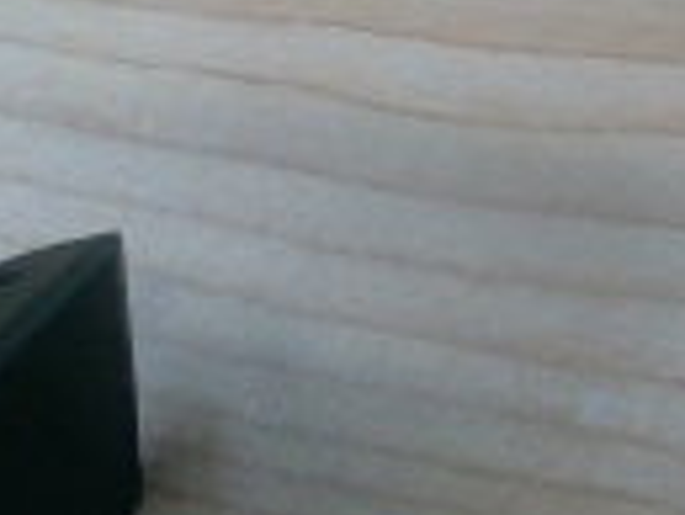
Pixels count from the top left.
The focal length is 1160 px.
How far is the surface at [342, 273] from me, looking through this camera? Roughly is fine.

13 cm

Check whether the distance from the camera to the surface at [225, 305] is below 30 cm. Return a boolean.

true

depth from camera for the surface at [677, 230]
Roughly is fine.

12 cm

